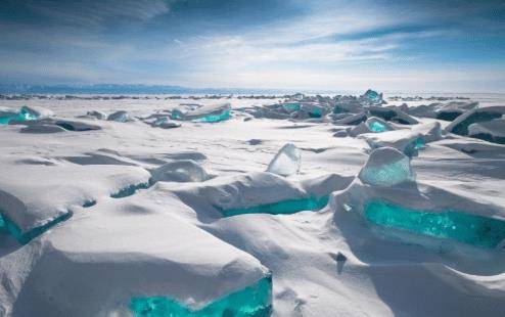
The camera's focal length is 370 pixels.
**Would you mind estimating how wide the ice block buried in snow at [386, 168] is?
Options: 0.42 meters | 0.26 meters**
0.42 meters

